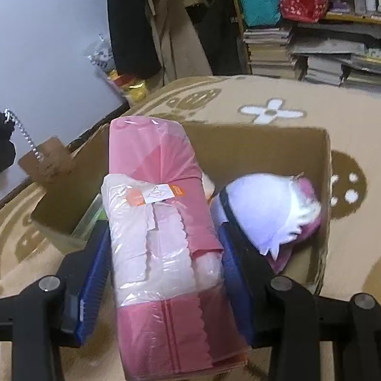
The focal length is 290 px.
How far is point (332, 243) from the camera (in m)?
0.25
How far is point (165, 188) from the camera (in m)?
0.13
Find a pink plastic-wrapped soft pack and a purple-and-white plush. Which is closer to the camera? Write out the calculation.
Pink plastic-wrapped soft pack: at (162, 242), depth ≈ 10.4 cm
Purple-and-white plush: at (265, 214), depth ≈ 17.0 cm
Depths: 10.4 < 17.0
Closer: pink plastic-wrapped soft pack
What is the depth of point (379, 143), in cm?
32.3
